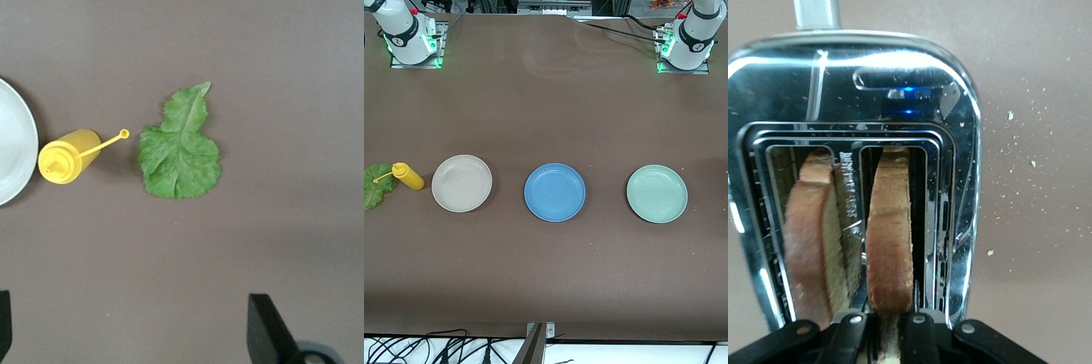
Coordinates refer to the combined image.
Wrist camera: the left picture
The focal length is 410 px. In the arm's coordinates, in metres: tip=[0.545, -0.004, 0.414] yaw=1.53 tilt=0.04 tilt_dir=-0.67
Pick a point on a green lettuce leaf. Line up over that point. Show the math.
Green lettuce leaf: at (180, 149)
Where the gripper would land: (155, 156)
Error right in the picture ~ 0.034 m
Error up in the picture ~ 0.009 m
Picture right, in the arm's axes = (cos(yaw), sin(yaw)) = (cos(1.53), sin(1.53)) = (0.041, 0.999)
Picture up, in the arm's axes = (-sin(yaw), cos(yaw)) = (-0.999, 0.041)
Move = error right * picture right + error up * picture up = 0.034 * (0.041, 0.999) + 0.009 * (-0.999, 0.041) = (-0.008, 0.034) m
Goal = tip + move = (0.545, -0.004) + (-0.008, 0.034) = (0.537, 0.030) m
Length of the move = sqrt((-0.008)**2 + 0.034**2) = 0.035 m
Lined up before moving (within 0.02 m)? 0.035 >= 0.02, so no
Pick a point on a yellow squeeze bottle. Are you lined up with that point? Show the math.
Yellow squeeze bottle: at (68, 157)
Where the gripper would land: (155, 156)
Error right in the picture ~ -0.087 m
Error up in the picture ~ 0.020 m
Picture right, in the arm's axes = (cos(yaw), sin(yaw)) = (cos(1.53), sin(1.53)) = (0.041, 0.999)
Picture up, in the arm's axes = (-sin(yaw), cos(yaw)) = (-0.999, 0.041)
Move = error right * picture right + error up * picture up = -0.087 * (0.041, 0.999) + 0.020 * (-0.999, 0.041) = (-0.024, -0.086) m
Goal = tip + move = (0.545, -0.004) + (-0.024, -0.086) = (0.521, -0.090) m
Length of the move = sqrt((-0.024)**2 + (-0.086)**2) = 0.089 m
Lined up (within 0.02 m)? 0.089 >= 0.02, so no
